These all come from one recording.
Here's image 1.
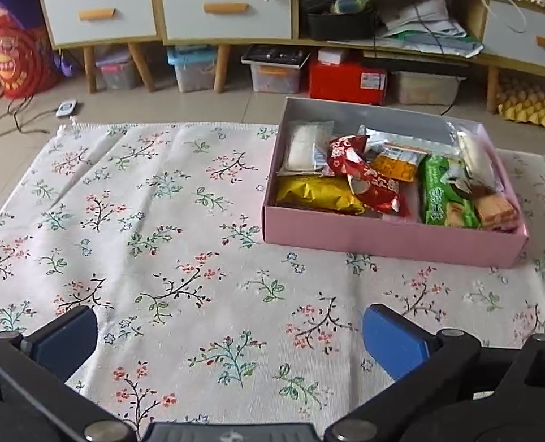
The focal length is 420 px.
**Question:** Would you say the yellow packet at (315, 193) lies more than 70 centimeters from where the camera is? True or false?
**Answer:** False.

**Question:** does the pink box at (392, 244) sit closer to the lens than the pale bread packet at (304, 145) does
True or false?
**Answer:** True.

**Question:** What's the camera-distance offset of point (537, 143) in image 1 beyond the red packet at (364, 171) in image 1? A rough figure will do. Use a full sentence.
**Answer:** Along the optical axis, point (537, 143) in image 1 lies beyond the red packet at (364, 171) in image 1 by 71 centimeters.

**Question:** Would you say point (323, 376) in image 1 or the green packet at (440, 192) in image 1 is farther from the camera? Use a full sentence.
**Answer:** Between point (323, 376) in image 1 and the green packet at (440, 192) in image 1, the more distant from the lens is the green packet at (440, 192) in image 1.

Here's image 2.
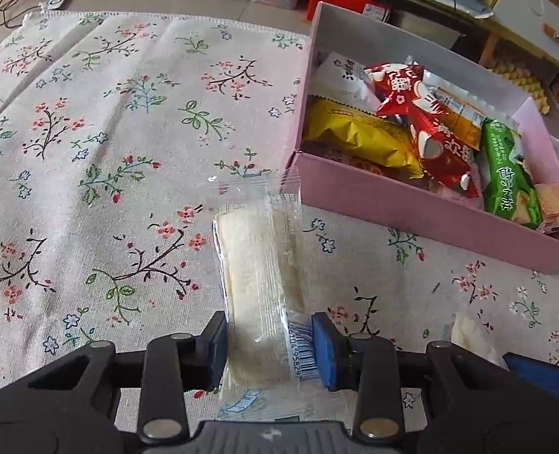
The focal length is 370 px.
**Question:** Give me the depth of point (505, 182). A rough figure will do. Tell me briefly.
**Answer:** In camera coordinates, point (505, 182) has a depth of 23 centimeters.

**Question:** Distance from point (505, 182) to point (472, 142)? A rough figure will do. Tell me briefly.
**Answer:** The estimated distance from point (505, 182) to point (472, 142) is 4 centimeters.

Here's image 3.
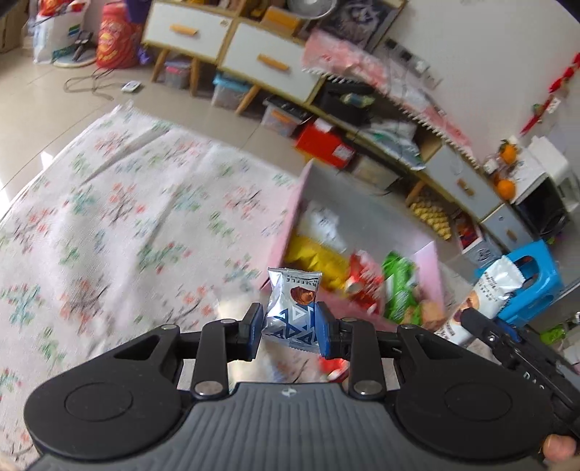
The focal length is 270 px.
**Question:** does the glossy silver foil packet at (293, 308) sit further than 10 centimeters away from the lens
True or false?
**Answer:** True.

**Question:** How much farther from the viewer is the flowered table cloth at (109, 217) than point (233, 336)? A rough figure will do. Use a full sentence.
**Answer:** Relative to the camera, the flowered table cloth at (109, 217) is deeper than point (233, 336) by 13 centimeters.

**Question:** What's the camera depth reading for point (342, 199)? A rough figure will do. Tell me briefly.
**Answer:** Point (342, 199) sits 39 centimeters from the camera.

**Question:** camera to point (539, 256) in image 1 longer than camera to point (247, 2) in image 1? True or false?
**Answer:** False.

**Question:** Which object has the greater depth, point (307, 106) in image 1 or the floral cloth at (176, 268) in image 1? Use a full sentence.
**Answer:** Out of point (307, 106) in image 1 and the floral cloth at (176, 268) in image 1, the one further from the camera is point (307, 106) in image 1.

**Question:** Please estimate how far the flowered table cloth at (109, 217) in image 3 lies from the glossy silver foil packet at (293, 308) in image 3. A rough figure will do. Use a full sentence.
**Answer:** From the flowered table cloth at (109, 217) in image 3 to the glossy silver foil packet at (293, 308) in image 3 it is 21 centimeters.

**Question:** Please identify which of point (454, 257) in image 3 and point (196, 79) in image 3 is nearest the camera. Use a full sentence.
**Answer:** Weighing point (454, 257) in image 3 against point (196, 79) in image 3 for camera distance, the nearer is point (196, 79) in image 3.

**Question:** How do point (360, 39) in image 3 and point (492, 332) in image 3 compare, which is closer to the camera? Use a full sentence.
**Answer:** Point (360, 39) in image 3 and point (492, 332) in image 3 differ in depth, and the closer of them is point (492, 332) in image 3.

